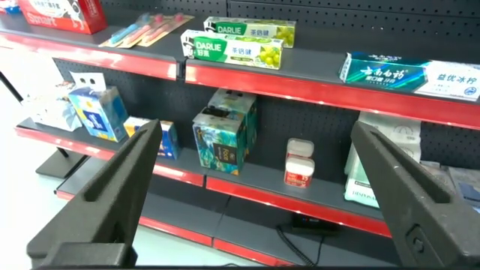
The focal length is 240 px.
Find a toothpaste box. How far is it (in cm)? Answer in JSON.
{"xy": [277, 29], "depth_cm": 54.7}
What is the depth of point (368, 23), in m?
0.615
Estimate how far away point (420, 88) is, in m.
0.427
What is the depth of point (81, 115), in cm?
82.3
